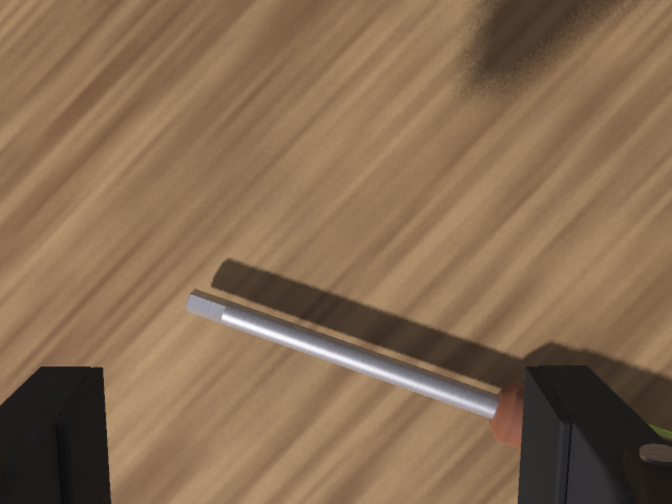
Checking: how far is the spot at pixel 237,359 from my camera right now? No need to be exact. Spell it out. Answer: Nine inches.
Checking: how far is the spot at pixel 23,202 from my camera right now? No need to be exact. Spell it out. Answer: Nine inches.
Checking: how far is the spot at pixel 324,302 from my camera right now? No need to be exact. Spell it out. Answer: Nine inches.
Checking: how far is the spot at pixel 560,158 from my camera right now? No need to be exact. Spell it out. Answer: Nine inches.
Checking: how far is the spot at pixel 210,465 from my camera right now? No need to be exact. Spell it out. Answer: Nine inches.
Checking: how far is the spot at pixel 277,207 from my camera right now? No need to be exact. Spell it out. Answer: Nine inches.
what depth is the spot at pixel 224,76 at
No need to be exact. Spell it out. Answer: Nine inches.
